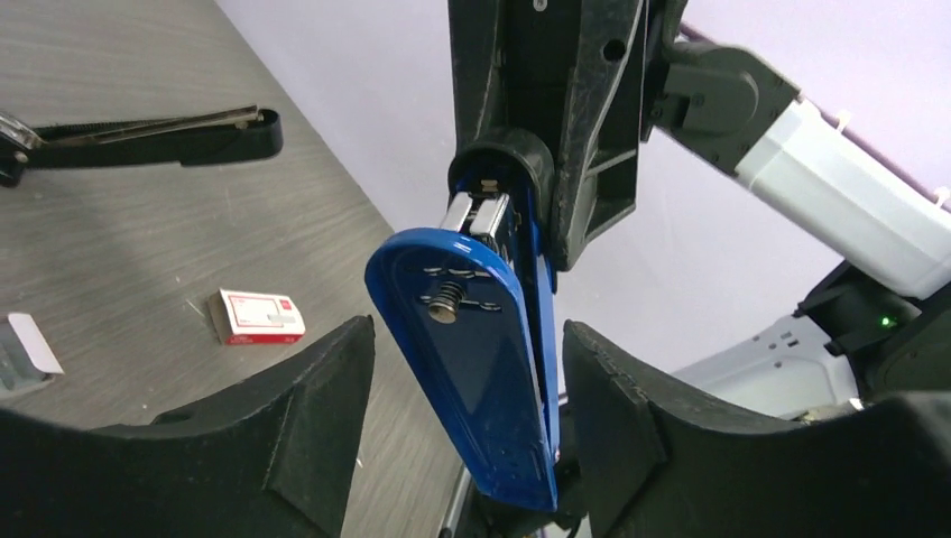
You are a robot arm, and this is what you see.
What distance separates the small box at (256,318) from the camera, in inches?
14.2in

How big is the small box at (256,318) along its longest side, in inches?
2.7in

